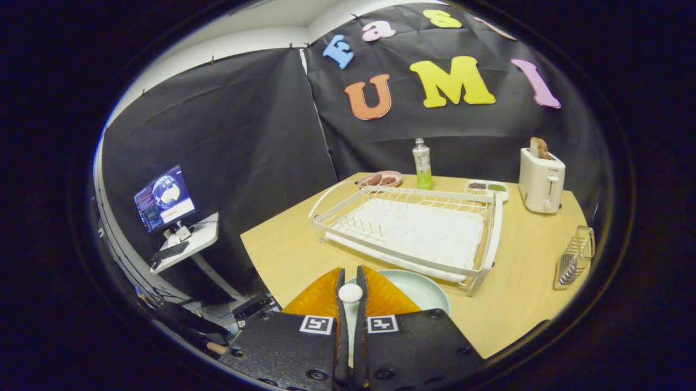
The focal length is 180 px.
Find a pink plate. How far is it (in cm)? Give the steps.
Location: (380, 179)
Endpoints: (361, 178), (402, 178)
Size in pixels = 402 − 361 = 41 px
Physical size ≈ 20.0 cm
Distance from the camera = focal length × physical size / size in pixels = 180 × 20.0 / 41 = 87.8 cm
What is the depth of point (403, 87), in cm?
67.9
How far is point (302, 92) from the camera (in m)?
0.887
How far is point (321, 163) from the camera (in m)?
1.108
